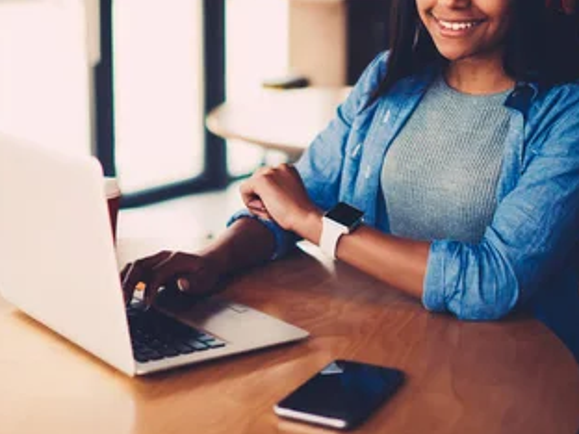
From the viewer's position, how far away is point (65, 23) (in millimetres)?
4724

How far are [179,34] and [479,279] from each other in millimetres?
4284

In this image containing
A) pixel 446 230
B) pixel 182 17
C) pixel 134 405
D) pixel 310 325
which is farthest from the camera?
pixel 182 17

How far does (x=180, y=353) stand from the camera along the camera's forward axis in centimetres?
114

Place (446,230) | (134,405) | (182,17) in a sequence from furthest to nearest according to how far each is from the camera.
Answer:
(182,17) → (446,230) → (134,405)

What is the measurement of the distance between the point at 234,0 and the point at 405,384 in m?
4.85

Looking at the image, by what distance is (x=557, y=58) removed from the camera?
4.86 ft

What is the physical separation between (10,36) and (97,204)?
3.64 m

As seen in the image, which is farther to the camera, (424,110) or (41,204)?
(424,110)

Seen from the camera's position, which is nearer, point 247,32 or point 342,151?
point 342,151

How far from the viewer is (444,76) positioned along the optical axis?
5.38 feet

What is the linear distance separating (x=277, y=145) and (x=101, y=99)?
2324mm

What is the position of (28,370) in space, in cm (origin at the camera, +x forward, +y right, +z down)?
(113, -29, 17)

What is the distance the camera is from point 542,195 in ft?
4.45

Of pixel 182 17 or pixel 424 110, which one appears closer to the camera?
pixel 424 110

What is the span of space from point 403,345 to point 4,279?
51cm

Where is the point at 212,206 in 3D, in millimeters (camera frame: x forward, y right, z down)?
(5171, -396, -52)

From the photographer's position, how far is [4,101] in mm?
4323

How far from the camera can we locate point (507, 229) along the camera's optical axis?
134 cm

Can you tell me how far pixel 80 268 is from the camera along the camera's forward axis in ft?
3.46

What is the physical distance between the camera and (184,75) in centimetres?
544

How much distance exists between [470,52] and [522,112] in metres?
0.12

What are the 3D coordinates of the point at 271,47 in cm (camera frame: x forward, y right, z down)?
(611, -11, -104)
